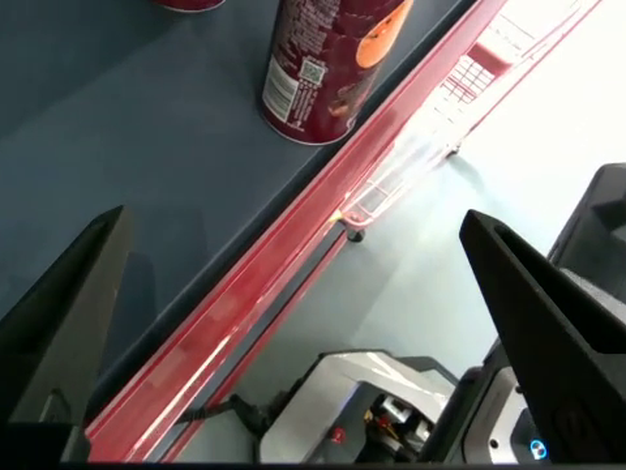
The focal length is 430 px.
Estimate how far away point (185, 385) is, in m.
0.229
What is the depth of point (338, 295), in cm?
123.2
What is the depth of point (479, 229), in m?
0.118
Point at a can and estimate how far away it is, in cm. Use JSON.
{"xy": [335, 34], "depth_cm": 20.0}
